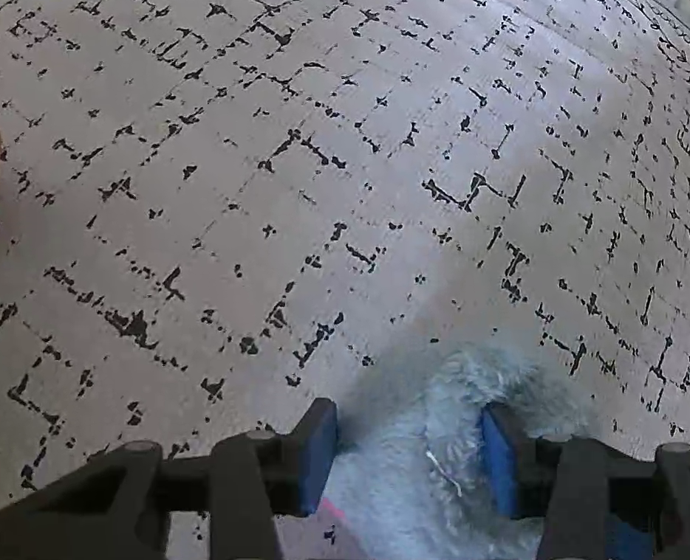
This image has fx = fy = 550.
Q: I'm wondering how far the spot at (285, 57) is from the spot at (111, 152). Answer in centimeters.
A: That's roughly 9.6 centimeters.
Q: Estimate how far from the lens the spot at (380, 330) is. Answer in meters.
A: Somewhere near 0.205 meters.
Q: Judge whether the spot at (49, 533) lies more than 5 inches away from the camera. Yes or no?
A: No.
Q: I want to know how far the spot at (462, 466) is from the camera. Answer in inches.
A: Close to 5.3 inches.
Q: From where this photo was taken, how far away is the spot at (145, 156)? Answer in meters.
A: I'd estimate 0.206 meters.
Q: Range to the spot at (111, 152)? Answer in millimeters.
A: Roughly 203 millimeters from the viewpoint.
